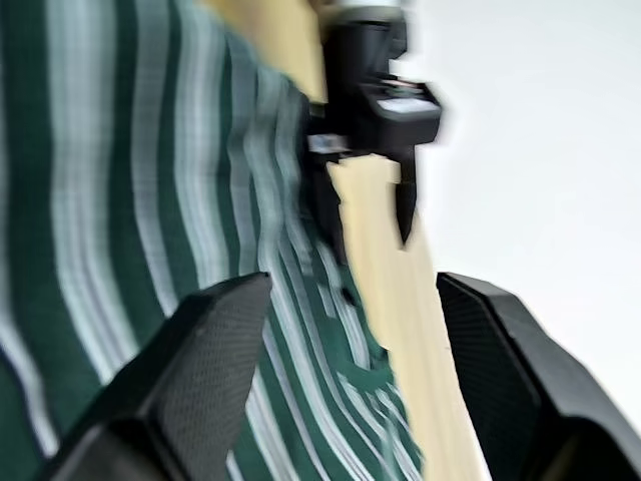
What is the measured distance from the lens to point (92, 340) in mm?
127

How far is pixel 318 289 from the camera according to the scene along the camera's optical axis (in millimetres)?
260

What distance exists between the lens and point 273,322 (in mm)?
203

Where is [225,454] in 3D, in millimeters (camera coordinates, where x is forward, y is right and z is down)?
(70, -22, 45)

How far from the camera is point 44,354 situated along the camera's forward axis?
0.114 meters

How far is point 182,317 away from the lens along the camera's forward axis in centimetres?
6.6

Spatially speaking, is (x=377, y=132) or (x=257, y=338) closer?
(x=257, y=338)

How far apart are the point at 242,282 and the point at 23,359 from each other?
0.095 m

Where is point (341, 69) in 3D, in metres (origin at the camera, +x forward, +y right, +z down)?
(0.217, 0.013, -0.134)

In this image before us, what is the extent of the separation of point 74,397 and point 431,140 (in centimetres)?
23.2

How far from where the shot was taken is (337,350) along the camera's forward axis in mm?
267

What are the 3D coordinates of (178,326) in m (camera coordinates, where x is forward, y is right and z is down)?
(0.064, -0.030, 0.014)

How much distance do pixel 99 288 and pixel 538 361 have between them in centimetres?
15.6

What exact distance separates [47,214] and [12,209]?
1.1 cm

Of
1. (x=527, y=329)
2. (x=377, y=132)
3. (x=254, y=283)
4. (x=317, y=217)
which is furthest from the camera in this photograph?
(x=317, y=217)

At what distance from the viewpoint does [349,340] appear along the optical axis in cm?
28.9

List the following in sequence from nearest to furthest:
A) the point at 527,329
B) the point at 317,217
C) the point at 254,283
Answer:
the point at 527,329
the point at 254,283
the point at 317,217

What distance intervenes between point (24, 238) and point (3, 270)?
1.3cm

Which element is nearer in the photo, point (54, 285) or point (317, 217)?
point (54, 285)

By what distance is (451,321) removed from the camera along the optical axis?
0.090m

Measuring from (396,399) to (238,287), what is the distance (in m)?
0.318

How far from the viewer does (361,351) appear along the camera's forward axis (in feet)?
0.994

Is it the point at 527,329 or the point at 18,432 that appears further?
the point at 18,432
